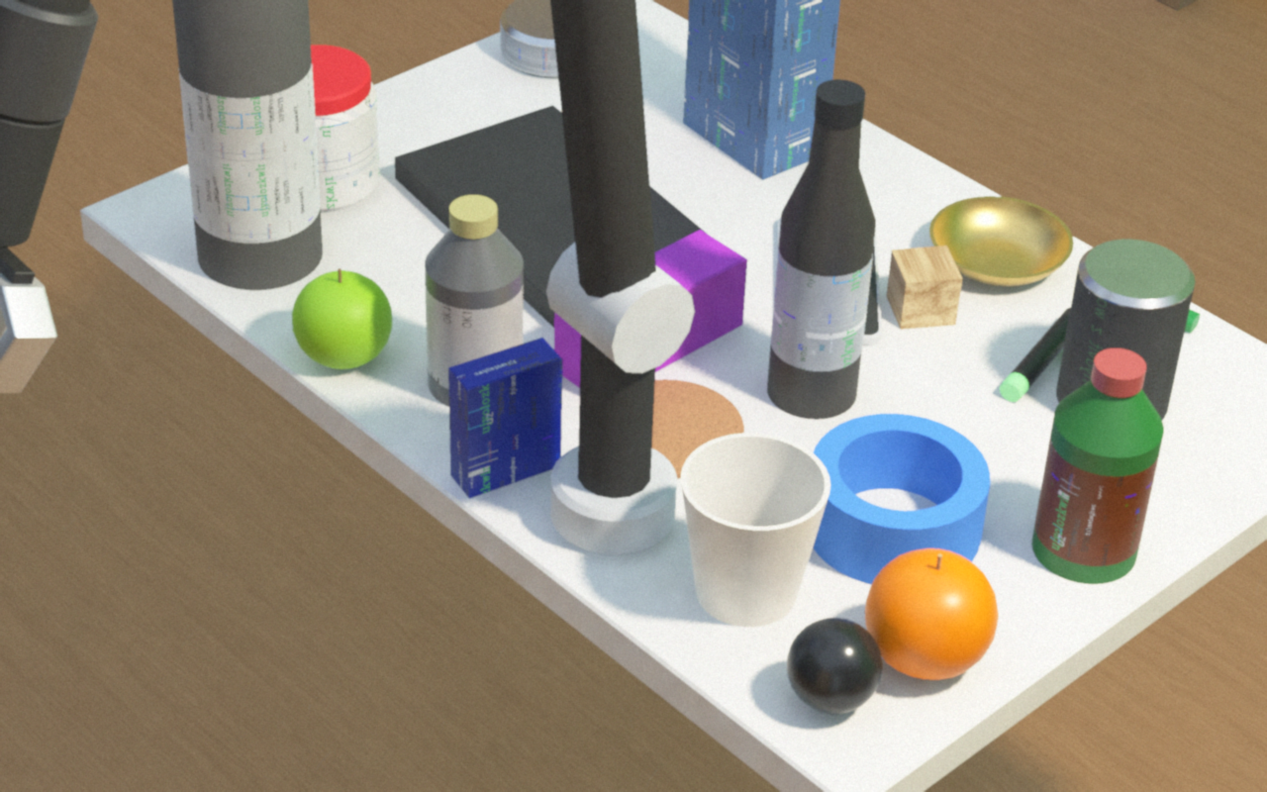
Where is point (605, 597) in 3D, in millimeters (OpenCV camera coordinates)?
(-17, 120, 1464)

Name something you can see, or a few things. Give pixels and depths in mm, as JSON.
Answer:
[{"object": "box", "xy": [505, 417], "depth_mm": 1505}, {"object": "bottle", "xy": [470, 292], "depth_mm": 1538}]

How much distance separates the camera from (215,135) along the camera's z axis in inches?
63.79

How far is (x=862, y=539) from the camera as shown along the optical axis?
1.461 metres

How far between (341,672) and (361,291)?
0.775m

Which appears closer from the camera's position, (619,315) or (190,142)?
(619,315)

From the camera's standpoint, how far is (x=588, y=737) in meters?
2.239

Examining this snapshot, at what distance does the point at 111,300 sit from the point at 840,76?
1003 millimetres

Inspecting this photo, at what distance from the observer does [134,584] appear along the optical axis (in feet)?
7.807

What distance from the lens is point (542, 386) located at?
150.7 centimetres

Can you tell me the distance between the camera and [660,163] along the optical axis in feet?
6.026

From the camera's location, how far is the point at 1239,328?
9.071 ft

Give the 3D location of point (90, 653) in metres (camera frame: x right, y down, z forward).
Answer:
(-0.511, 0.243, 2.304)

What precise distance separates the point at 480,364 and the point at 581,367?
0.274 feet

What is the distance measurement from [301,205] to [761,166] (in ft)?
1.166

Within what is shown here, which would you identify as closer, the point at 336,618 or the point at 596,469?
the point at 596,469

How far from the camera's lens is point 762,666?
4.664ft

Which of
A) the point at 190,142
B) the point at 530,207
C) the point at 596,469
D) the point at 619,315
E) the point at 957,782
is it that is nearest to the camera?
the point at 619,315
